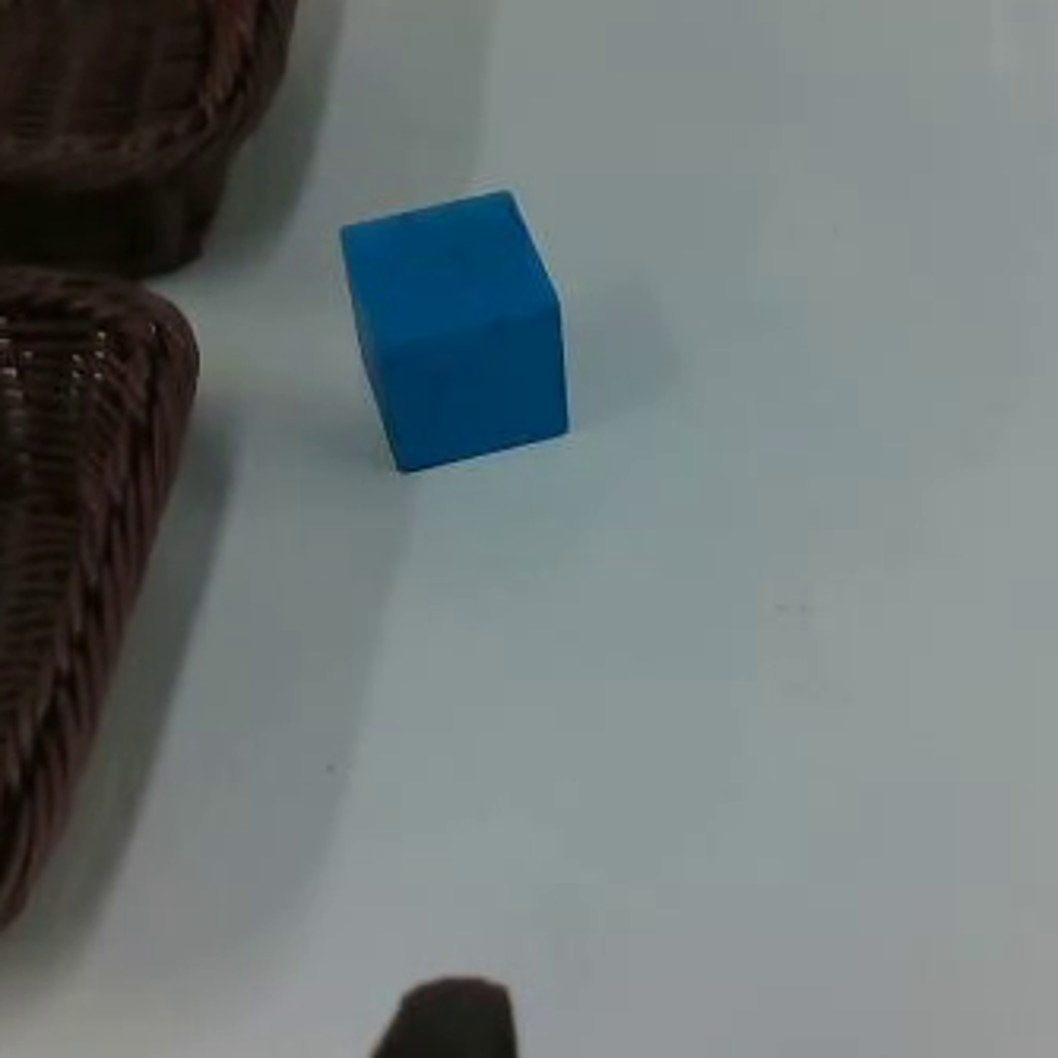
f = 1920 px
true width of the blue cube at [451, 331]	0.05 m
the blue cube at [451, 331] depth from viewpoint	0.49 m
